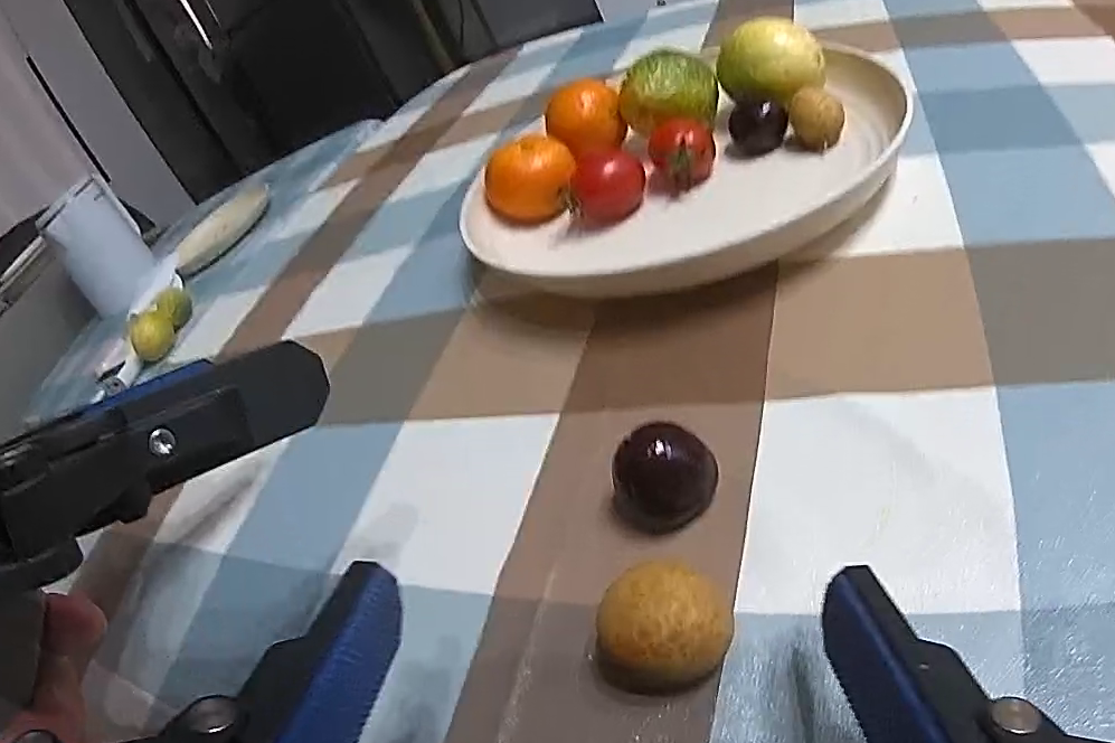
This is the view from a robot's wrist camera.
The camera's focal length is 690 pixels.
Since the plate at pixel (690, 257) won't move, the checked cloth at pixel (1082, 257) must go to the left in the image to meet it.
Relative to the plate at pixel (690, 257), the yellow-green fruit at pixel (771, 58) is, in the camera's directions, 4.6 cm to the right, 10.6 cm up and 6.4 cm forward.
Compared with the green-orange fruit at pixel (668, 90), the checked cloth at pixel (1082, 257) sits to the right in the photo.
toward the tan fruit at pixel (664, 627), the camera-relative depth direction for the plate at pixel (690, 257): closer
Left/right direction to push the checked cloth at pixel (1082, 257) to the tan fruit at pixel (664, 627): left.
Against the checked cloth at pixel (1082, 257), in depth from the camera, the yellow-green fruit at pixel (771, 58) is farther.
